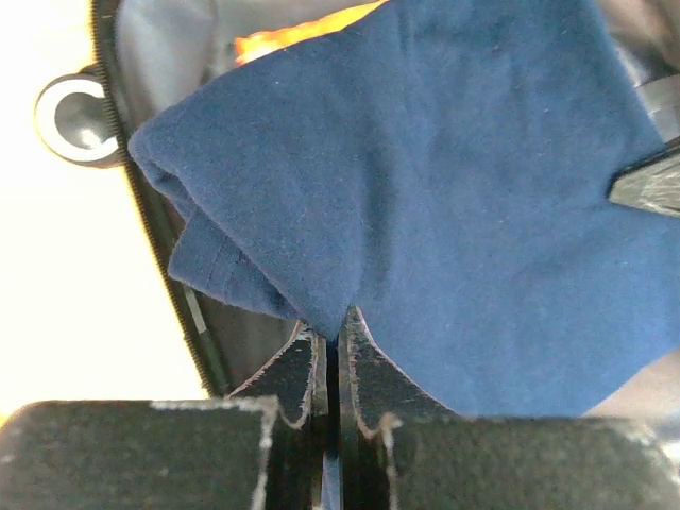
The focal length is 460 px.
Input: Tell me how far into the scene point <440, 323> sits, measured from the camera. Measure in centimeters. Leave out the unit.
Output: 18.6
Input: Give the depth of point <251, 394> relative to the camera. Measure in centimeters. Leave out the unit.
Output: 7.8
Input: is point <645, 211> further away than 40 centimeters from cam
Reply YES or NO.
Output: NO
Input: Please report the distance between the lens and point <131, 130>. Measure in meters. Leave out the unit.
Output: 0.210
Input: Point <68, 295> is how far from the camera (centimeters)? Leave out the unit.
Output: 31.5
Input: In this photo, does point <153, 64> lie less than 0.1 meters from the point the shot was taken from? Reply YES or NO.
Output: NO
